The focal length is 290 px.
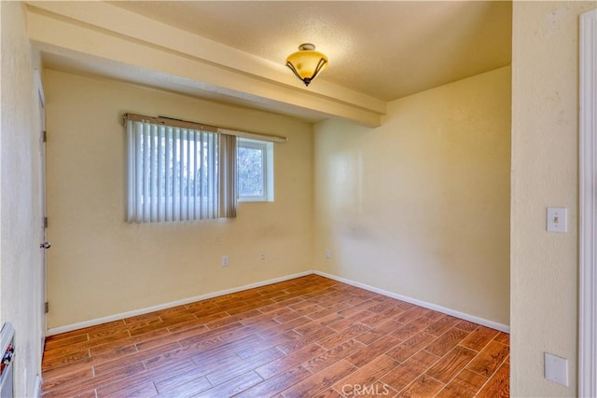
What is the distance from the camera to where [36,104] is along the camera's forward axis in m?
1.90

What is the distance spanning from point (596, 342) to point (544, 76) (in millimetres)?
1267

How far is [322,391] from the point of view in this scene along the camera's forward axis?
185cm

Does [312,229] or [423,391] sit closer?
[423,391]

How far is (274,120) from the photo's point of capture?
13.5 ft

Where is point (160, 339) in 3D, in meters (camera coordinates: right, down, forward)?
(-1.21, 1.24, 2.51)

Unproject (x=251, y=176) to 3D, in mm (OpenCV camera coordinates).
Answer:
(-668, -317, 4047)

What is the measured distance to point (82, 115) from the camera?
2.72 m

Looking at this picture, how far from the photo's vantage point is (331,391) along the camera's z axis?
1.84 metres

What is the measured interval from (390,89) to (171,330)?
3303mm

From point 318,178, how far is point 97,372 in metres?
3.45

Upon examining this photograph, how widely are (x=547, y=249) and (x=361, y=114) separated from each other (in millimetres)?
2375

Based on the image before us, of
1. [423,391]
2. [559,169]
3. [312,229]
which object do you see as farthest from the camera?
[312,229]

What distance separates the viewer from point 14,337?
1.14 metres

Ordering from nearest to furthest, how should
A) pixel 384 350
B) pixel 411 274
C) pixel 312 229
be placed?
pixel 384 350
pixel 411 274
pixel 312 229

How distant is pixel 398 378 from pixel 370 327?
76cm

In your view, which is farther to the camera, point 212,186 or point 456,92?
point 212,186

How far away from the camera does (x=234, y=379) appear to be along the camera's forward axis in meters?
1.98

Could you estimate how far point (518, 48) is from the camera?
150 cm

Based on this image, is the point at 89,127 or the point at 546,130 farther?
the point at 89,127

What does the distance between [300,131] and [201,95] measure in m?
1.65

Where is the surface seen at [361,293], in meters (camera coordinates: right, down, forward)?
(0.81, 1.22, 3.69)

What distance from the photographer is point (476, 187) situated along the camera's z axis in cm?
280
